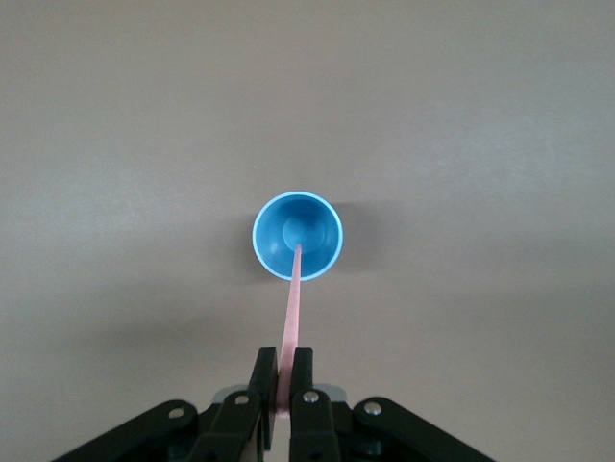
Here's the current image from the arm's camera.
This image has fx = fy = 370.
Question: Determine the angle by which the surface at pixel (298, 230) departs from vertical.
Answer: 82°.

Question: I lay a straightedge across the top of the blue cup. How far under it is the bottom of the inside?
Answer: 9.5 cm.

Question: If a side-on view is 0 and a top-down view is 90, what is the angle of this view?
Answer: 86°.

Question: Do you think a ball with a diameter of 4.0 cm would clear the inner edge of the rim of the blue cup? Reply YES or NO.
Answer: YES.

